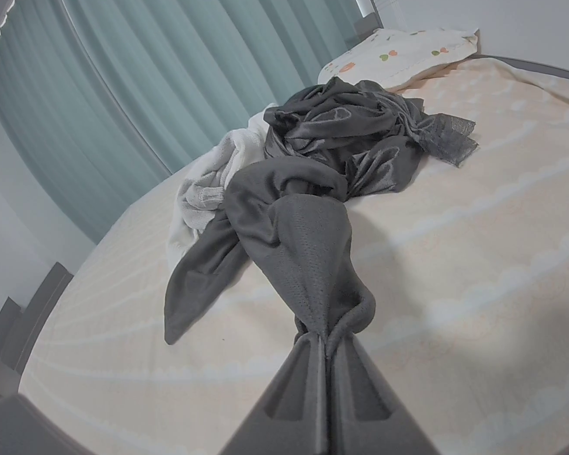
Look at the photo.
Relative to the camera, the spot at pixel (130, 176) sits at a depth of 176.1 cm.
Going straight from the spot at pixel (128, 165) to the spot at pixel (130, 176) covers 10.0 cm.
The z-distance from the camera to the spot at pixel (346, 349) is 7.2 cm.
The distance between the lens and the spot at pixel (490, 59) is 27.5 cm.
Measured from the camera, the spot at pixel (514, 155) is 15.6 cm away.
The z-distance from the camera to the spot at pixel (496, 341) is 8.7 cm.
